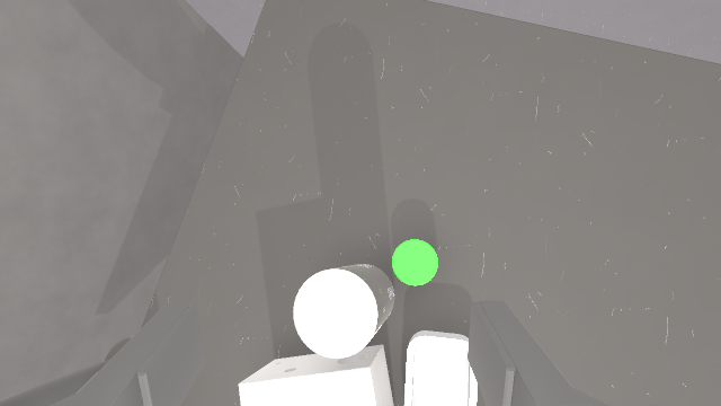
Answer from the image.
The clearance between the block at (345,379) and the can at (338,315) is 18 millimetres.
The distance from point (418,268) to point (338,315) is 118 millimetres.
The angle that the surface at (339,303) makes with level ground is 0°.
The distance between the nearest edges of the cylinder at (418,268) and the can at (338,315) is 10 millimetres.
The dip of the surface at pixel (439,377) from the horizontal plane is 0°.
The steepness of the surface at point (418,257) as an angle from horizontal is 0°.
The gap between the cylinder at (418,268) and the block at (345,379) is 68 millimetres.
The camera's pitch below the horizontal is 77°.
